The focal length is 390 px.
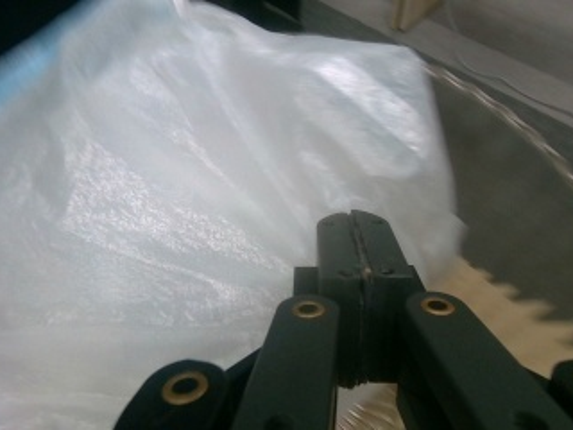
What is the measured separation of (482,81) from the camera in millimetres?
1376

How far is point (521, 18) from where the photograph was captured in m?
1.557

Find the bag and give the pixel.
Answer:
(156, 180)

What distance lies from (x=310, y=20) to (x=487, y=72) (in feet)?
2.403

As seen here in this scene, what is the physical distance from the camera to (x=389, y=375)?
79 mm

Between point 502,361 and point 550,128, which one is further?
point 550,128

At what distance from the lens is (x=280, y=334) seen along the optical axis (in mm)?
66

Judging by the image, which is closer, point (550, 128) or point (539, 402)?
point (539, 402)

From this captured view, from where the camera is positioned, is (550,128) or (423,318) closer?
(423,318)

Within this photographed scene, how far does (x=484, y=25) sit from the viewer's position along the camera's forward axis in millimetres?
1540

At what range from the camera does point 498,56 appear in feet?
4.738

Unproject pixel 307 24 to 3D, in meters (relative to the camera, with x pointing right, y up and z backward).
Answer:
(0.086, 0.780, -1.586)

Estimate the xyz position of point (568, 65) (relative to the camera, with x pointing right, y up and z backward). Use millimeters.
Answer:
(1072, 569, -1400)

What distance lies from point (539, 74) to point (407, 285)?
5.531 ft

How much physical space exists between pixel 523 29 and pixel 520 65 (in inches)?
9.28

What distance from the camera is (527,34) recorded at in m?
1.503

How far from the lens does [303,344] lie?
63 millimetres

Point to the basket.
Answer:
[525, 233]

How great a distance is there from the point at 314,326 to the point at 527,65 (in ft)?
5.661
